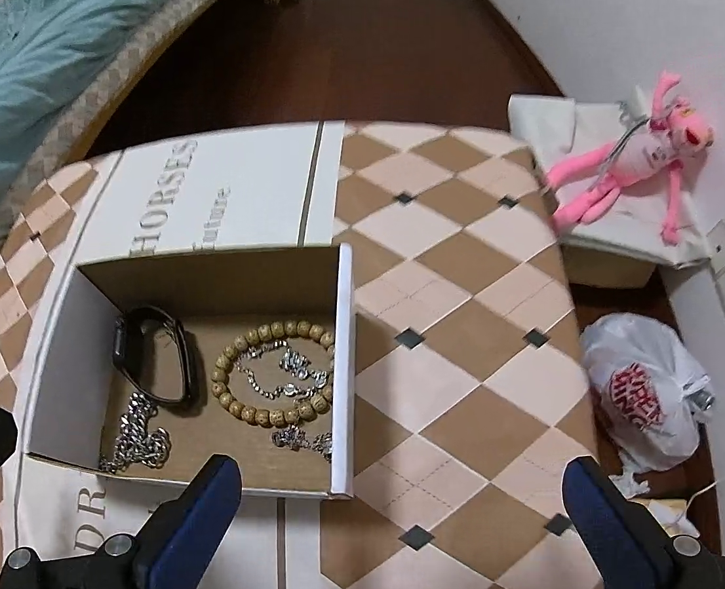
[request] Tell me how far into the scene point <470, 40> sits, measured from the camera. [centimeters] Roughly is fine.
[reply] 143 cm
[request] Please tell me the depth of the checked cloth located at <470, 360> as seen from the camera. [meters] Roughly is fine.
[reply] 0.24 m
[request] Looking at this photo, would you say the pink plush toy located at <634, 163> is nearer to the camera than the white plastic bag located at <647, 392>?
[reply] no
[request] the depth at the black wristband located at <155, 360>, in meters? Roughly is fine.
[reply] 0.25 m
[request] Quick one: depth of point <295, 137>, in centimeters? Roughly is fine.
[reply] 36 cm
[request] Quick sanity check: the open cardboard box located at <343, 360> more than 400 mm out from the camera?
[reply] no
